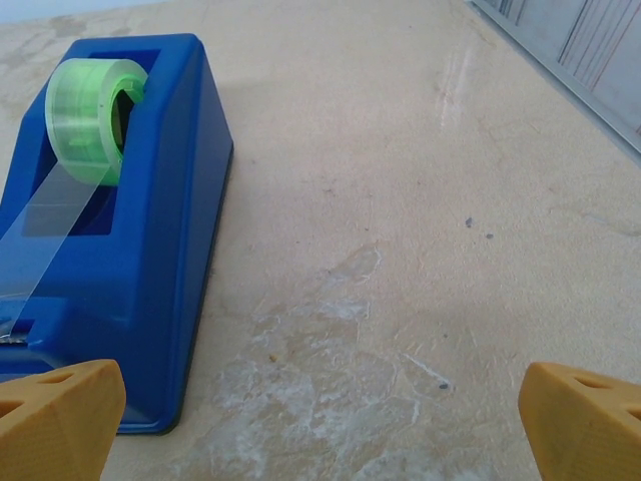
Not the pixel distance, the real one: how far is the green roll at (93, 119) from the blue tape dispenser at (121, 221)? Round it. Approx. 3 cm
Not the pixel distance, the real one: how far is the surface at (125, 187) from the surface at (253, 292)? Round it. Approx. 7 cm
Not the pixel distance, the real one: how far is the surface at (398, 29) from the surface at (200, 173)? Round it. Approx. 23 cm
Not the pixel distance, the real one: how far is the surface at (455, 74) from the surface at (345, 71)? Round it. Approx. 7 cm
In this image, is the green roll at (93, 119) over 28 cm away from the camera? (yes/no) No
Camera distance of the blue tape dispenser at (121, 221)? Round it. Approx. 12 cm
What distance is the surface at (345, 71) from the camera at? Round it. Approx. 27 cm
